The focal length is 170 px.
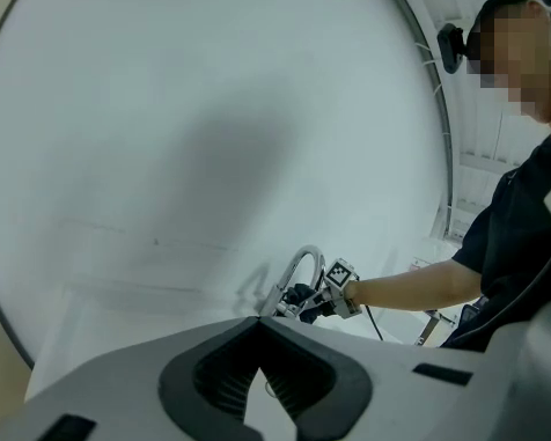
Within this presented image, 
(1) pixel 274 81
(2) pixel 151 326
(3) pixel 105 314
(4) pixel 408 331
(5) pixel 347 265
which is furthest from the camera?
(4) pixel 408 331

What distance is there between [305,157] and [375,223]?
0.592 meters

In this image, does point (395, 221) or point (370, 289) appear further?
point (395, 221)

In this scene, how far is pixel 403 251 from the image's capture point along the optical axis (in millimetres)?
1336

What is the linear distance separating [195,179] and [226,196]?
7.9 centimetres

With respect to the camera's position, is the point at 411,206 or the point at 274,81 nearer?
the point at 274,81

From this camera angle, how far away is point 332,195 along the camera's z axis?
59.2 cm

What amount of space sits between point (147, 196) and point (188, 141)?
5.35 inches

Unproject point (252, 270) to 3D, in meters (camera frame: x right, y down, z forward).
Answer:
(-0.063, 0.142, 0.486)

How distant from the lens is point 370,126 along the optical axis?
2.074ft

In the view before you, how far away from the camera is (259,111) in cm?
38.0

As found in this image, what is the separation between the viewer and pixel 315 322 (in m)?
0.575

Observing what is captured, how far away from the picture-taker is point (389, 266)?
1214mm

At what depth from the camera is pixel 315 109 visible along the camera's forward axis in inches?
18.27

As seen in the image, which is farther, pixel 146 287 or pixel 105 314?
pixel 146 287

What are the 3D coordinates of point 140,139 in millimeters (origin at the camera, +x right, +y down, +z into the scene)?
(-248, -157, 261)

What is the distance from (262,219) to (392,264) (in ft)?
4.280

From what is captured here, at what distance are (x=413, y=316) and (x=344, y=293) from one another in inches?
34.38

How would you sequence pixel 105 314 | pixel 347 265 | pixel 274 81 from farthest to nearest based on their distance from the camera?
pixel 347 265 → pixel 274 81 → pixel 105 314

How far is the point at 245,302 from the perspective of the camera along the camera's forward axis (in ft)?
1.610

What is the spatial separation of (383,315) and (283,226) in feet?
3.541

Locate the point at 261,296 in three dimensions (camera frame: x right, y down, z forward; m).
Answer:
(-0.044, 0.244, 0.528)

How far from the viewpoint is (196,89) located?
291 mm
